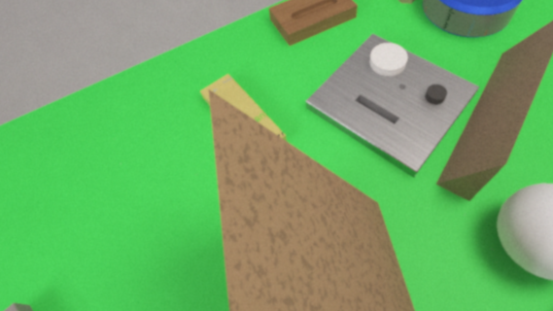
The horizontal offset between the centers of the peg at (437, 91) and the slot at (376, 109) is 4.9 cm.
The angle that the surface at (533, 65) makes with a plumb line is 22°.
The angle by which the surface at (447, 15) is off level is 90°.
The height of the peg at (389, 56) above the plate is 0.8 cm.
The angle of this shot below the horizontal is 62°.
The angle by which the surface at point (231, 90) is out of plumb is 90°.
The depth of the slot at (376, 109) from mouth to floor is 1.0 cm.
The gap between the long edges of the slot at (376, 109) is 0.8 cm.
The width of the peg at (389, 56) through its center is 3.1 cm.
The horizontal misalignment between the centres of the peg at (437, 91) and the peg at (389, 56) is 5.2 cm.
